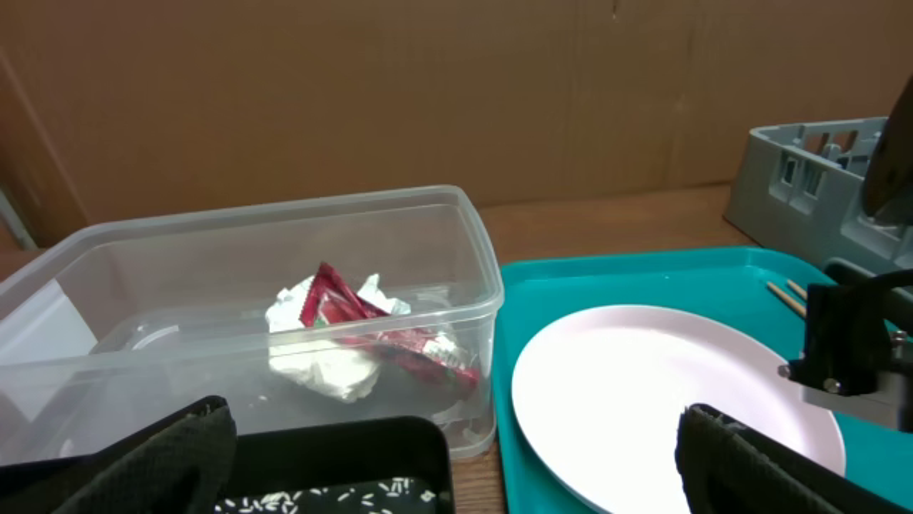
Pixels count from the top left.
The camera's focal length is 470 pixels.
Input: How much do the fingers need to go left or right to get in line with the plate @ x=622, y=363?
Output: right 12.0 centimeters
Input: The plate @ x=622, y=363 — how far ahead of the fingertips along the approach axis?
Output: roughly 19.7 centimeters
